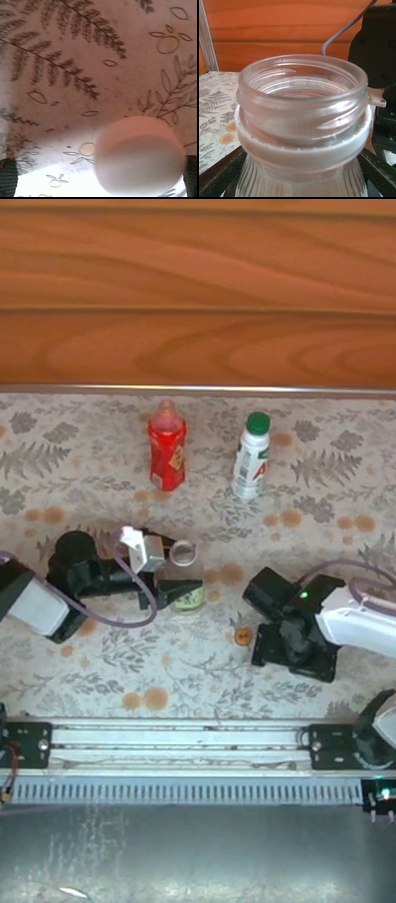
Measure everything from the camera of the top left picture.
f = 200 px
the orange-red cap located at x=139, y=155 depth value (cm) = 8.1
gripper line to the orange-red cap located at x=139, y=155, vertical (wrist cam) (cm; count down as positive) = -1.5
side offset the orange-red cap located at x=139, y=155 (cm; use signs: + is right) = 1.6
